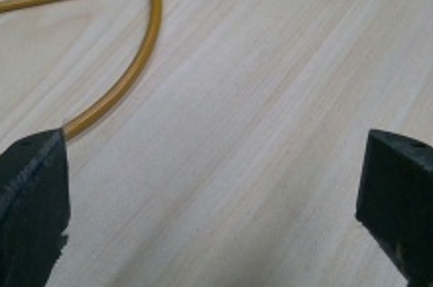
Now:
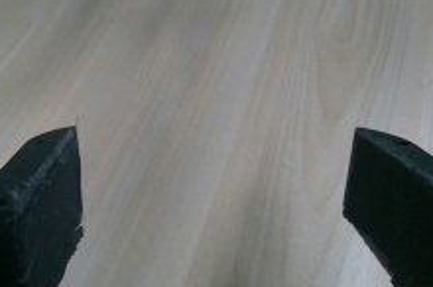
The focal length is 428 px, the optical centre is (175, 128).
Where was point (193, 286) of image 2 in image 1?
hidden
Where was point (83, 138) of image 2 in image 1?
[291, 7]
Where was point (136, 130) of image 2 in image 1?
[345, 12]
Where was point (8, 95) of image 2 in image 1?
out of view
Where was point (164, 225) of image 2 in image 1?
[371, 98]
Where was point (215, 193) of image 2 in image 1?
[425, 83]
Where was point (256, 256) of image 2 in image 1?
out of view
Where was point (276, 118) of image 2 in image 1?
out of view
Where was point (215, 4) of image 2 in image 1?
out of view
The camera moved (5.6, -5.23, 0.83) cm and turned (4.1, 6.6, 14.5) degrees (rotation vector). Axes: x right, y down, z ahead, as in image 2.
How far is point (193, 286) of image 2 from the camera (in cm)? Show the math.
Match in image 1: hidden, so can't triangulate
Estimated depth ~ 14.8 cm
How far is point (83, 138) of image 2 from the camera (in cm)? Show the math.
Match in image 1: (291, 7)
Lens distortion: small
With the camera's turn undone = (291, 7) rotated by (-4.1, -6.6, -14.5) degrees = (210, 23)
Disparity in x = 210 - 83 = 127 px
Pixels from centre = 210 - 175 = 35 px
Depth = (focal length * move right - pixels from centre * move ahead) / disparity = (428 * 5.6 - 35 * 0.83) / 127 = (2396.8 - 29.05) / 127 = 2367.75 / 127 = 18.6 cm
